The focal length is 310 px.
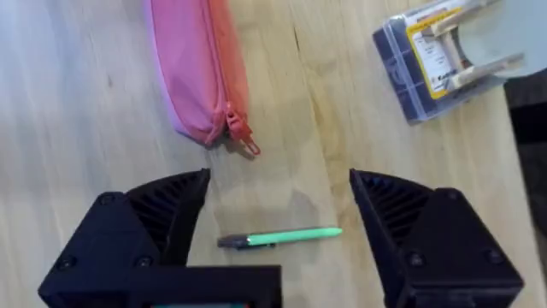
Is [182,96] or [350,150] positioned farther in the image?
[350,150]

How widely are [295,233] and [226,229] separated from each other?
7.8 centimetres

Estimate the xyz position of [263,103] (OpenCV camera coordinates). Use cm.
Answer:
(-1.6, -5.3, 36.2)

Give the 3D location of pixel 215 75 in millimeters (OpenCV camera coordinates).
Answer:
(-53, -63, 268)

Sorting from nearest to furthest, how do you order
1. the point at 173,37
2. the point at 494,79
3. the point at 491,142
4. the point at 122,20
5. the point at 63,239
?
the point at 173,37 < the point at 63,239 < the point at 122,20 < the point at 494,79 < the point at 491,142

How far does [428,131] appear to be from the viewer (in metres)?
0.428

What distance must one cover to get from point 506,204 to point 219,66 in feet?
1.519

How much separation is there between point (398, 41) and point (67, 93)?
36.9cm

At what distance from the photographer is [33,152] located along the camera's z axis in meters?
0.294

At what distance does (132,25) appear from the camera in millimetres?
327

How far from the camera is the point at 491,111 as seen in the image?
18.30 inches

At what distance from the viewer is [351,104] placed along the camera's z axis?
1.297 ft

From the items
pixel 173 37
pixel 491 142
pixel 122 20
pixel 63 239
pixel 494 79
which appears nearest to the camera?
pixel 173 37

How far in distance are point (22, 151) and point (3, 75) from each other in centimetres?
7.3

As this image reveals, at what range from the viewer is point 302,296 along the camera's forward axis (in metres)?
0.361

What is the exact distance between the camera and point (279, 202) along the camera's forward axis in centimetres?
36.0

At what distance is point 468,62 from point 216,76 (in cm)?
32.6

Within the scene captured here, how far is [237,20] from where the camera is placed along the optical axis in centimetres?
35.9

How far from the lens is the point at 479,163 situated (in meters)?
0.453

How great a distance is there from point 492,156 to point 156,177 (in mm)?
463

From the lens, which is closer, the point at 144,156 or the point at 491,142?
the point at 144,156

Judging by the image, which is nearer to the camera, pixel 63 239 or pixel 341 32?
pixel 63 239

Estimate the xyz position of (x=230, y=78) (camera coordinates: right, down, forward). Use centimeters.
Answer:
(-4.1, -6.2, 27.3)
